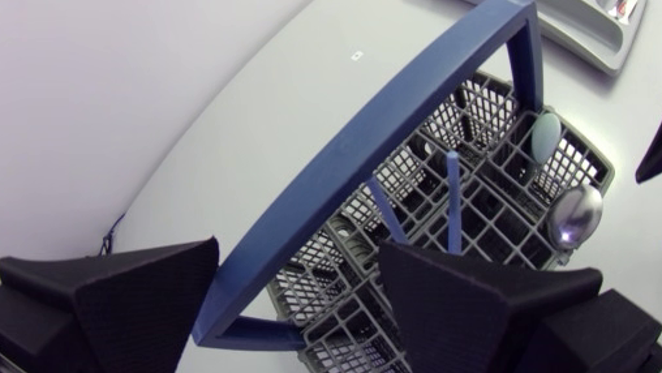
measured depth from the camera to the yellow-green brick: Not in view.
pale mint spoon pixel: 545,134
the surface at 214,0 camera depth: 48.3 cm.
